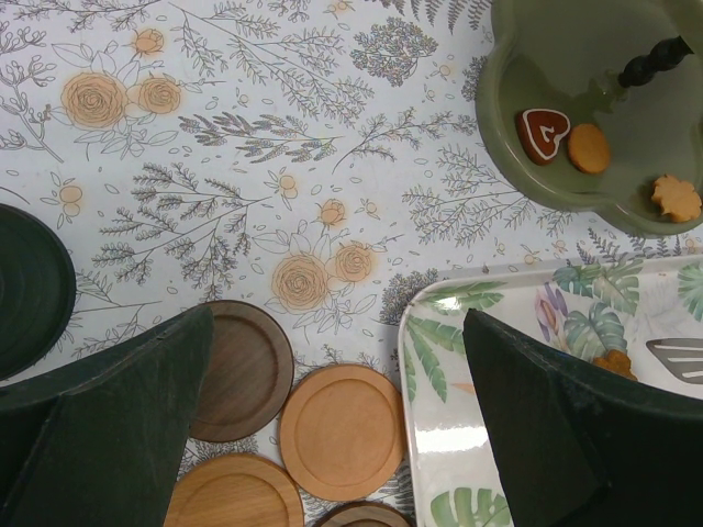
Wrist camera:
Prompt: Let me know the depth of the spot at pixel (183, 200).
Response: approx. 288 millimeters

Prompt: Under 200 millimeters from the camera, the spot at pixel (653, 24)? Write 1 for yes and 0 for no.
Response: 0

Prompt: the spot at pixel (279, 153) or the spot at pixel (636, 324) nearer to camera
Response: the spot at pixel (279, 153)

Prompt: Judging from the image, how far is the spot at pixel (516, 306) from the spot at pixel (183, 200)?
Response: approx. 256 millimeters

